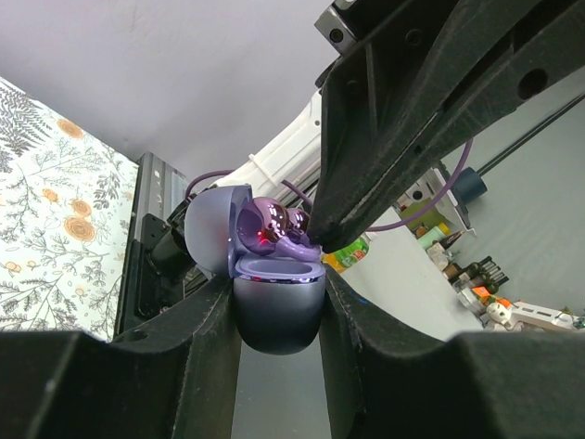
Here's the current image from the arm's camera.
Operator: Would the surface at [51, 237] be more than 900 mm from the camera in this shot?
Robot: Nope
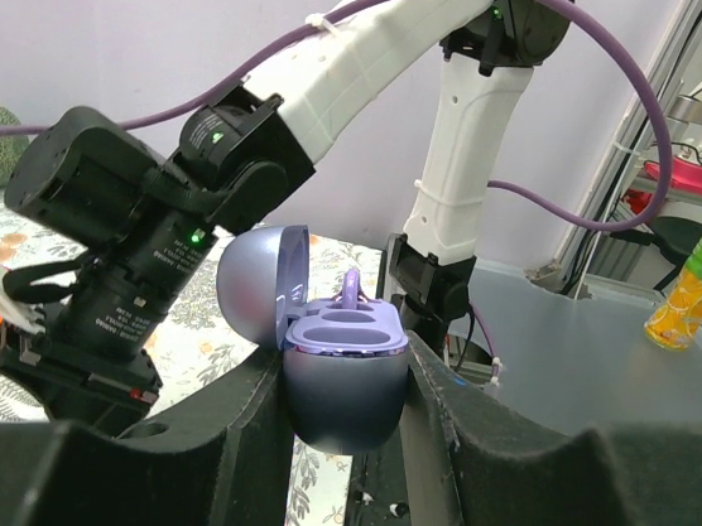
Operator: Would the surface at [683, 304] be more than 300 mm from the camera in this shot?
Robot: Yep
